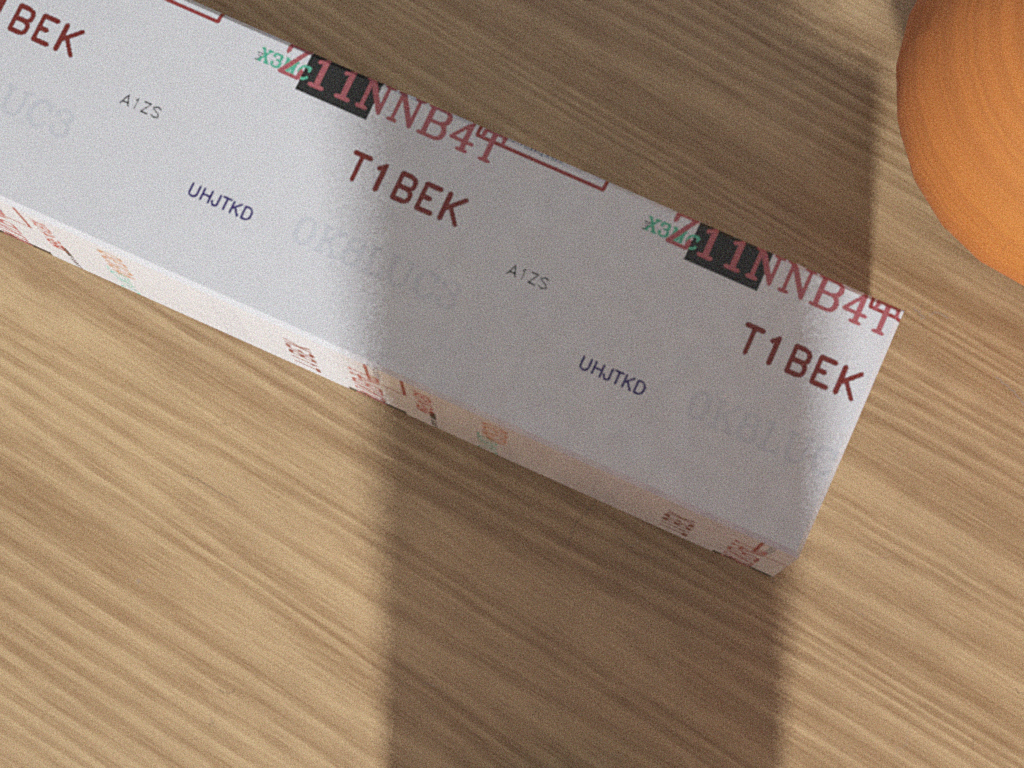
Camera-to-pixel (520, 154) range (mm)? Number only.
331
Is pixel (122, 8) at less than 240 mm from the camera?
no
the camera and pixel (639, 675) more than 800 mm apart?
no
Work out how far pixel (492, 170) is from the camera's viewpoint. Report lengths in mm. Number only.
330
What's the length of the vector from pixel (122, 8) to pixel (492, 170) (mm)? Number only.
67
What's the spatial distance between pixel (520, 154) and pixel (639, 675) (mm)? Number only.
92
